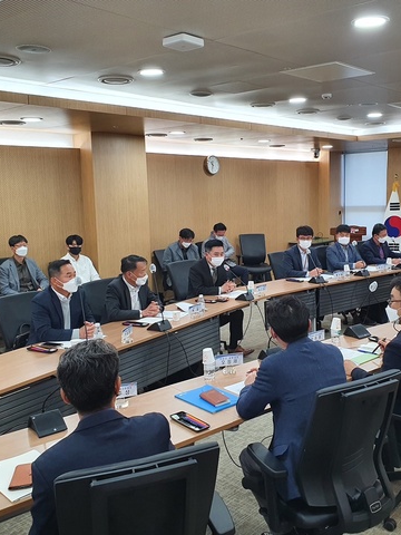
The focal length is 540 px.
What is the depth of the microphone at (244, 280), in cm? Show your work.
Edges: (224, 263), (253, 297)
True size parallel to the image plane ≈ 43.3 cm
Size in the image = √((253 - 224)² + (297 - 263)²) = 45 px
Distance from the camera = focal length · true size / size in the image = 540 · 43.3 / 45 = 519.6 cm
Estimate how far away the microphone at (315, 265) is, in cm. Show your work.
Edges: (315, 248), (313, 281)
True size parallel to the image plane ≈ 36.2 cm
Size in the image = √((315 - 313)² + (281 - 248)²) = 33 px
Distance from the camera = focal length · true size / size in the image = 540 · 36.2 / 33 = 592.4 cm
